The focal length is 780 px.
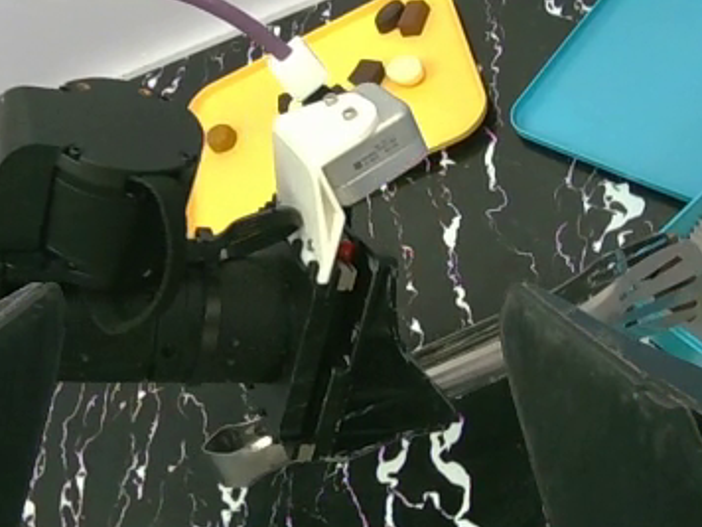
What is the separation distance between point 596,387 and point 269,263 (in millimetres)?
224

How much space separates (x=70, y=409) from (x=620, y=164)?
0.514 metres

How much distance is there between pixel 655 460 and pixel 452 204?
534mm

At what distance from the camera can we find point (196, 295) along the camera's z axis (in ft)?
0.984

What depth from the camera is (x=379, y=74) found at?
0.716 meters

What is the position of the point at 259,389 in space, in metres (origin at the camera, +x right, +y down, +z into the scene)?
(-0.041, 0.056, 0.347)

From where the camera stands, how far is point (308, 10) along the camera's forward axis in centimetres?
84.2

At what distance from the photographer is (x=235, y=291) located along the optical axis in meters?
0.307

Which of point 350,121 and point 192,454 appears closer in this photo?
point 350,121

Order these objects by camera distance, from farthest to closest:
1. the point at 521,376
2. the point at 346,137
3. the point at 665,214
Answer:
the point at 665,214, the point at 346,137, the point at 521,376

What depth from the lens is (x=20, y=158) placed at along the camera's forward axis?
0.230m

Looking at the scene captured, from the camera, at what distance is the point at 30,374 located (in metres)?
0.130

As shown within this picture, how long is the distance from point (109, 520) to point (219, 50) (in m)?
0.528

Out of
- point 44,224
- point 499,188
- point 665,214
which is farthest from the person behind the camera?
point 499,188

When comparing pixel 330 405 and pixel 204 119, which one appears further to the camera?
pixel 204 119

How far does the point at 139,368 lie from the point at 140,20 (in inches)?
28.07

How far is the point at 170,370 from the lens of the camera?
0.303m

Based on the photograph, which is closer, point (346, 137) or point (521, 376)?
point (521, 376)

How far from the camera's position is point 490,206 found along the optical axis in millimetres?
604

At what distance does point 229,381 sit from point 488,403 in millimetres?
251

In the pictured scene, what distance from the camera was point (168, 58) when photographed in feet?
3.047

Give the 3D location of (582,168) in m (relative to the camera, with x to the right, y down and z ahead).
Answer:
(0.171, -0.071, 0.582)

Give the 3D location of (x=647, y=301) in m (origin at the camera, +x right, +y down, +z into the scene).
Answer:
(0.164, 0.020, 0.444)
